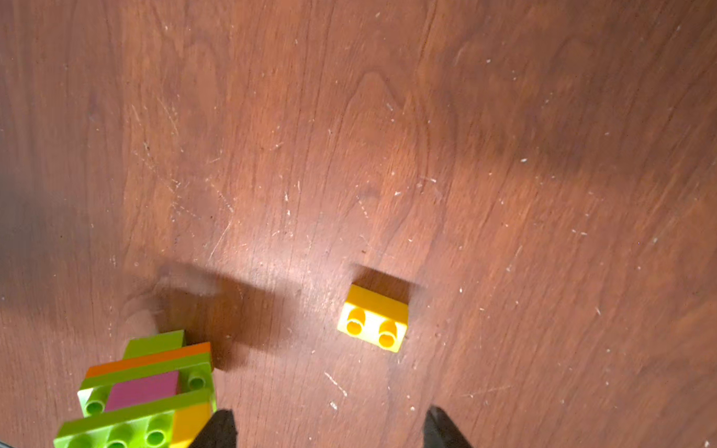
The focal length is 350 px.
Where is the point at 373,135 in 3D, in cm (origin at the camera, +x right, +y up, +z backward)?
(0.6, 3.9, -16.6)

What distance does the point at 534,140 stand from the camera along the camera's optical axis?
158 mm

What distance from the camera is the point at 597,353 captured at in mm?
181

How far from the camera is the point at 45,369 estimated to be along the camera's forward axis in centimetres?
24.7

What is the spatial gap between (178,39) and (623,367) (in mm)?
264

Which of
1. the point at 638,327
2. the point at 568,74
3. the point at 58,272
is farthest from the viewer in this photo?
the point at 58,272

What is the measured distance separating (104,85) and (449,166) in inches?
7.20

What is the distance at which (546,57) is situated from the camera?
0.490 feet

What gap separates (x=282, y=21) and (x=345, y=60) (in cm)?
3.3

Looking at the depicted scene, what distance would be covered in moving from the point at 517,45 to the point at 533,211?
0.216 feet

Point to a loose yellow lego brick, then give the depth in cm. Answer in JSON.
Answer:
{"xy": [373, 325], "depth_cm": 17.0}

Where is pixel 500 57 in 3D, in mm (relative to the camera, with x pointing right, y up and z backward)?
(58, 64, -151)

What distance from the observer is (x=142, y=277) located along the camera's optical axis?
0.686 ft

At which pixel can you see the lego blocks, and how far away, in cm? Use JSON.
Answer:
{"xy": [134, 411], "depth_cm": 15.6}

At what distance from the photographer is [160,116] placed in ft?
0.588

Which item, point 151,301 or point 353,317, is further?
point 151,301

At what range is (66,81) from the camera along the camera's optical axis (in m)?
0.182

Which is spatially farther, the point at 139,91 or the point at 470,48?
the point at 139,91

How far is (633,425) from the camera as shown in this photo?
189 millimetres
